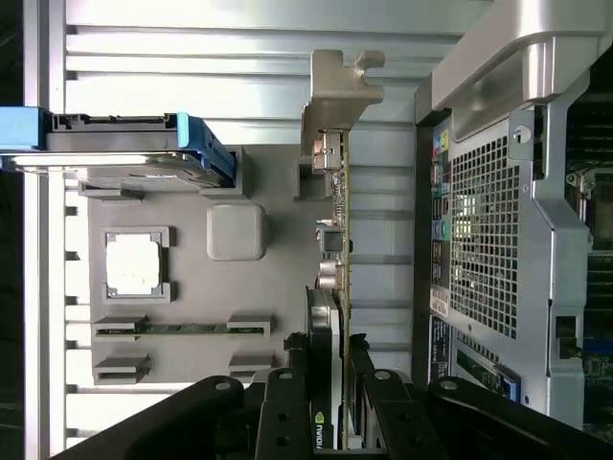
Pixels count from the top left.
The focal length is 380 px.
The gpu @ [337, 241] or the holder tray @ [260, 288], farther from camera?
The holder tray.

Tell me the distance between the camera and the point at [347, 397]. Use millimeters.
134 mm.

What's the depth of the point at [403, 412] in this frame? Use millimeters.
86 mm.

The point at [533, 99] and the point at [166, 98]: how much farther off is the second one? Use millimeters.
157 mm.

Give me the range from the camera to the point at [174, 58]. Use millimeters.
336 mm.

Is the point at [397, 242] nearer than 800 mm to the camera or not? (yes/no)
Yes.

